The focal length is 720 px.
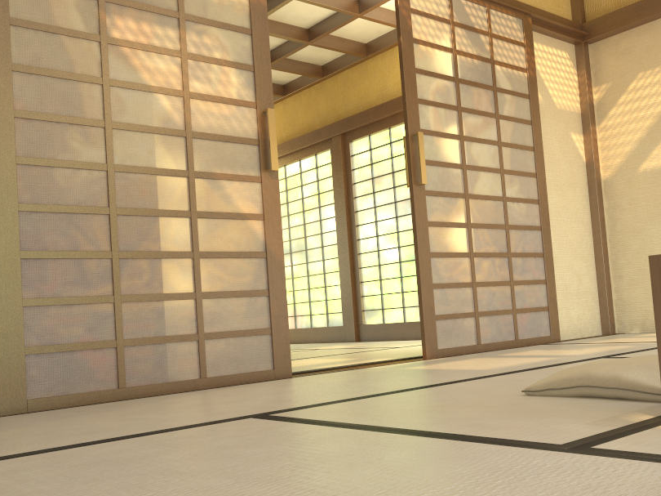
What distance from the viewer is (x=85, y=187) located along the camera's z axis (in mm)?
2916

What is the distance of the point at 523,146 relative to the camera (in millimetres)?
4861

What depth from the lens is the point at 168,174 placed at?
315cm

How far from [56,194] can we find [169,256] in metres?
0.53

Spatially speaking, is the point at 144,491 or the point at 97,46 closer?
the point at 144,491

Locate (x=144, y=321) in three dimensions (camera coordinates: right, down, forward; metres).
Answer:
(-0.78, 0.31, 3.00)

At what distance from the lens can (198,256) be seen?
3.20 m

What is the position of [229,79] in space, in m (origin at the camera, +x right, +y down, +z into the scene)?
(-0.47, -0.79, 3.43)

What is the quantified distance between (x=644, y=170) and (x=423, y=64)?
6.72 feet

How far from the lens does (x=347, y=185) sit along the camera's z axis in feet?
25.5

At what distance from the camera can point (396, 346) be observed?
5.94 m

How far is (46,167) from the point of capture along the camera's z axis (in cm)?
283

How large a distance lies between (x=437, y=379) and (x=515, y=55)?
2.92m

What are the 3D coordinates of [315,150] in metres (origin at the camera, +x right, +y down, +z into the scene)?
(-0.17, -1.09, 8.19)

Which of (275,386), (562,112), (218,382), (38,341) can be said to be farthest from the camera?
(562,112)

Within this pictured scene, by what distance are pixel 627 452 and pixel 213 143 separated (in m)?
2.48

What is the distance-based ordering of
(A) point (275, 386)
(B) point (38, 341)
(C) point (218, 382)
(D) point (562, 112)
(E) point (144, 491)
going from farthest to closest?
(D) point (562, 112)
(C) point (218, 382)
(A) point (275, 386)
(B) point (38, 341)
(E) point (144, 491)

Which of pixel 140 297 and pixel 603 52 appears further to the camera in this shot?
pixel 603 52

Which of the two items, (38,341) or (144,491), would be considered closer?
(144,491)

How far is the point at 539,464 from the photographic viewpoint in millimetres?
1182

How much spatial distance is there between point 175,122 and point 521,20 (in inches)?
113

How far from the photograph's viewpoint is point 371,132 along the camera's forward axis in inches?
294

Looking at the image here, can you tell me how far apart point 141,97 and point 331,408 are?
1.71 meters
